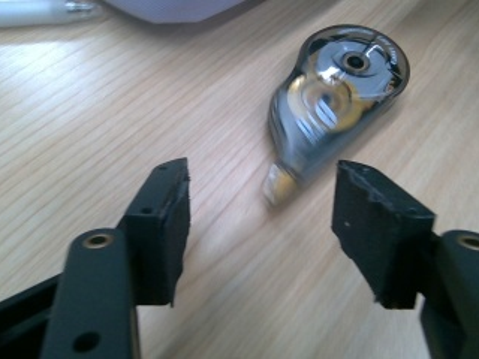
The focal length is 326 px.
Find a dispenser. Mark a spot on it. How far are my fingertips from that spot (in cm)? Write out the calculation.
Where the fingertips would meet: at (259, 185), depth ~ 11.2 cm
Dispenser: at (332, 96), depth ~ 13.3 cm
Forward = object depth - fingertip depth = 13.3 - 11.2 = 2.1 cm
Right of the fingertips ~ 3.2 cm
Down from the fingertips ~ -3.6 cm
Total distance = sqrt(forward**2 + right**2 + down**2) = sqrt(2.1**2 + 3.2**2 + (-3.6)**2) = 5.3 cm
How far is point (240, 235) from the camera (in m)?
0.119
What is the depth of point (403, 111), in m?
0.150
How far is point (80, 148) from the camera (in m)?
0.134
